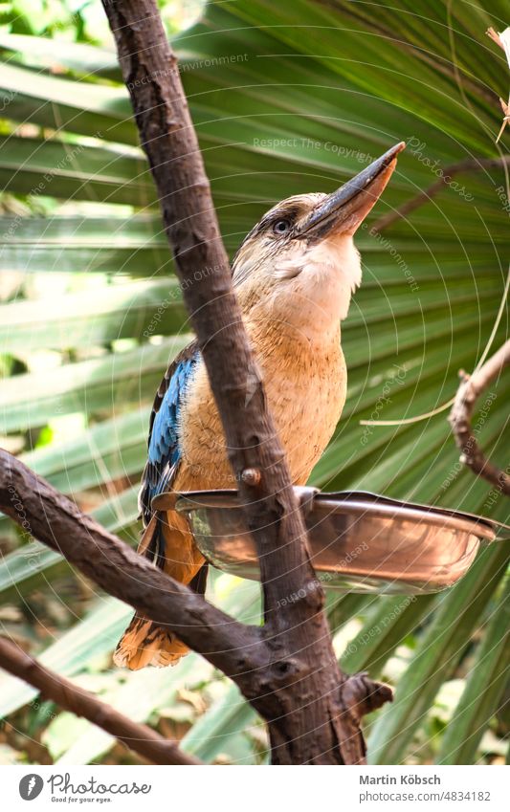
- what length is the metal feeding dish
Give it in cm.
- About 20.0cm
